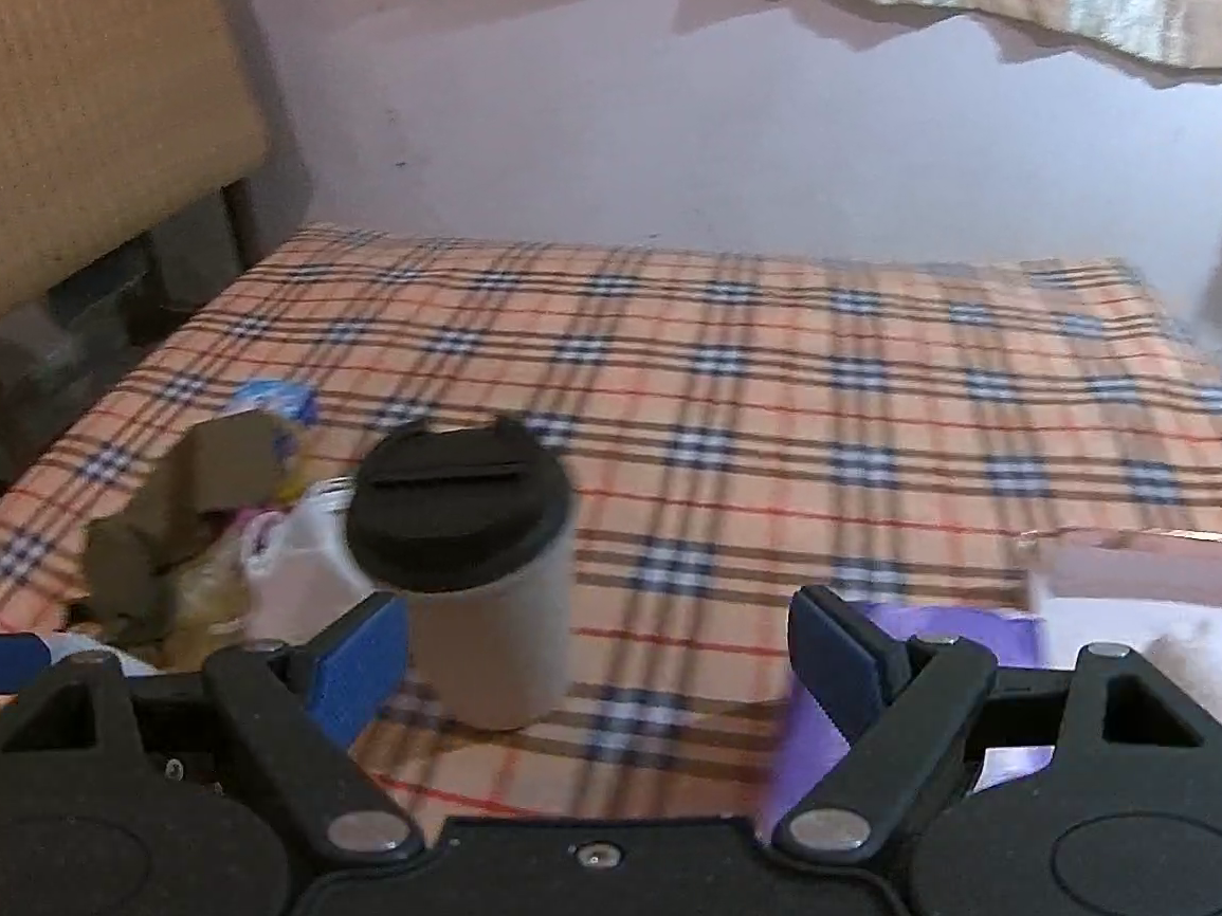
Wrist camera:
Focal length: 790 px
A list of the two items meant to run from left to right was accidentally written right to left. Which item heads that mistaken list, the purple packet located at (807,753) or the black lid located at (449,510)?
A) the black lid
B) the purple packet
B
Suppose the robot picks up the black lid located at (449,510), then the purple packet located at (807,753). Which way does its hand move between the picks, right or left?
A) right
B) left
A
